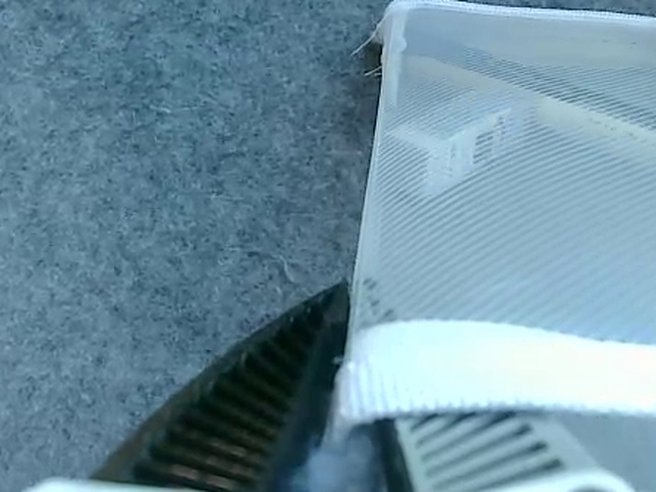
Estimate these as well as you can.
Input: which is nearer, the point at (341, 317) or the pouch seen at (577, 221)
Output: I'd say the point at (341, 317).
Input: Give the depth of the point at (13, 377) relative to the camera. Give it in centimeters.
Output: Estimated at 28.0 centimeters.
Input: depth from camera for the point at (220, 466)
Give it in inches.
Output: Depth: 3.5 inches.
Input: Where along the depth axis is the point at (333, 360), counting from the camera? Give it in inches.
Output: The point at (333, 360) sits about 4.6 inches away.
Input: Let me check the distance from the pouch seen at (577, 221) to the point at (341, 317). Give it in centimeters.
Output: Just about 15.5 centimeters.
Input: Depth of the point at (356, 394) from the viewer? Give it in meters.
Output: Somewhere near 0.102 meters.
